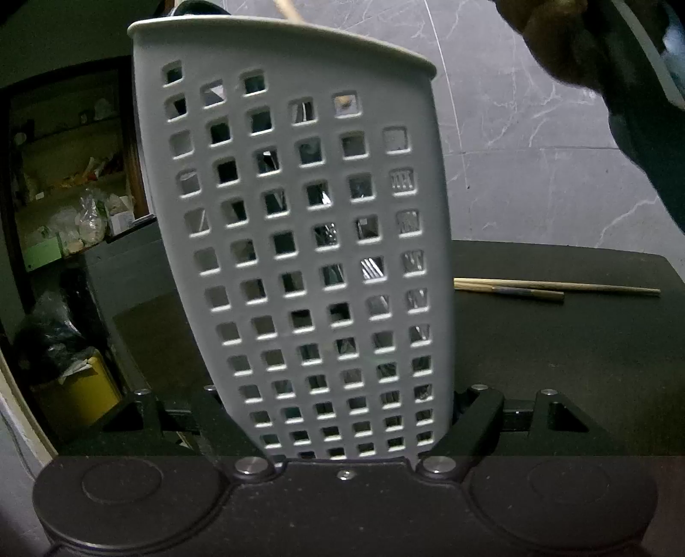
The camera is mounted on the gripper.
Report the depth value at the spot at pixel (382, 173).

7.4 cm

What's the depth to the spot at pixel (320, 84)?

6.5 cm

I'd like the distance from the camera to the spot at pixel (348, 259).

8.1 cm

